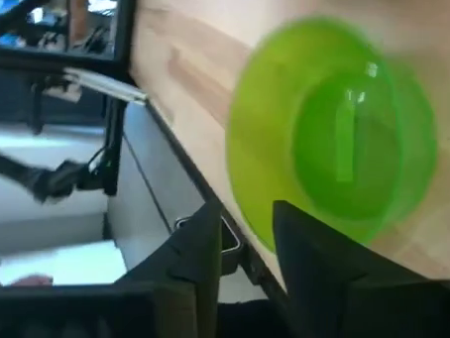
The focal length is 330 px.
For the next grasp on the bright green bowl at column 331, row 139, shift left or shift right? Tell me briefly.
Easy: right.
